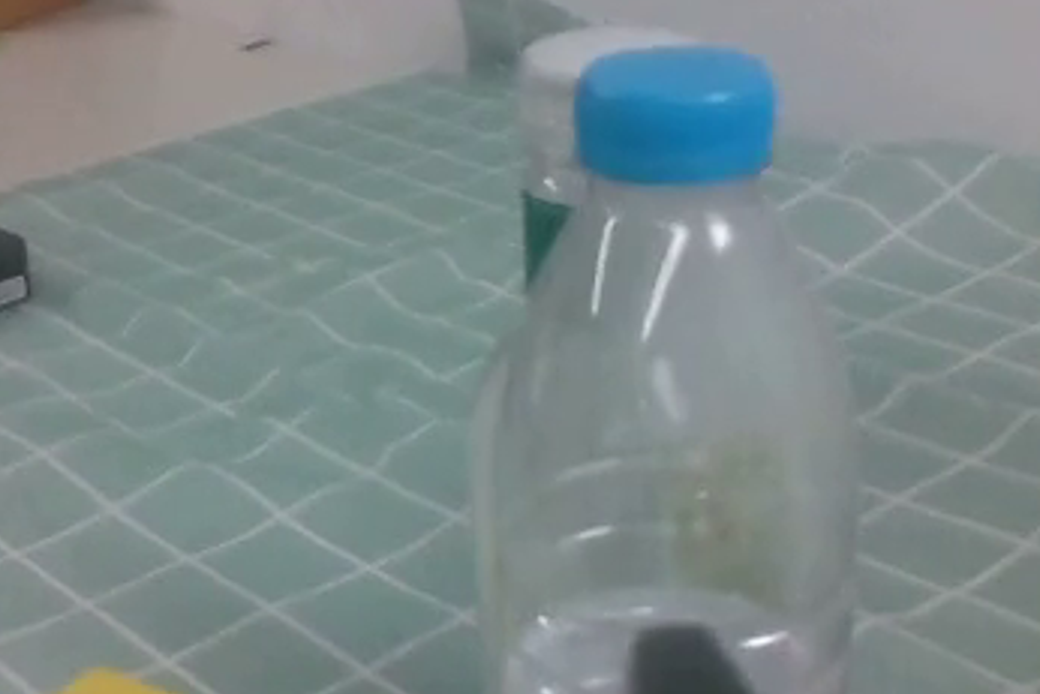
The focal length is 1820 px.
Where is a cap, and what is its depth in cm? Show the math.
Pixel: (662, 118)
Edge pixels: (574, 122), (772, 110)
Size in the image = sqrt((772 - 574)**2 + (122 - 110)**2) = 198 px
Actual size ~ 3.0 cm
Distance = focal length * actual size / size in the image = 1820 * 3.0 / 198 = 27.6 cm
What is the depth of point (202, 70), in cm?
116.3
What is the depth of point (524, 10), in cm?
103.1
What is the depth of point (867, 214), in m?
0.827
